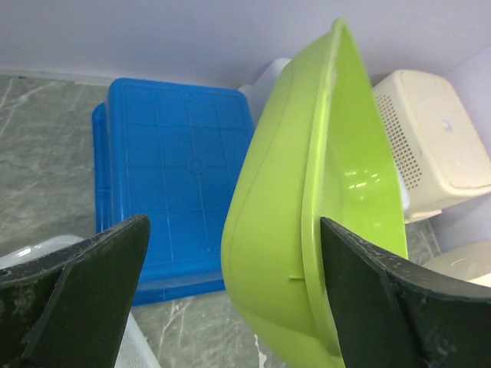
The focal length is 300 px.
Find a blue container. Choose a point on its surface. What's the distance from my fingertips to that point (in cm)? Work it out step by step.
Where the fingertips would meet: pixel (247, 223), depth ≈ 14.9 cm
Blue container: pixel (171, 142), depth ≈ 49.1 cm
Ahead = object depth − fingertip depth = 49.1 − 14.9 = 34.2 cm
Right of the fingertips ≈ -12.1 cm
Down from the fingertips ≈ -9.0 cm
Distance = √(ahead² + right² + down²) = √(34.2² + (-12.1)² + (-9.0)²) = 37.4 cm
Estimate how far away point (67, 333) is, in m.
0.074
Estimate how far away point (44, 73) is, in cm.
57.9
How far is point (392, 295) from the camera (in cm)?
8.1
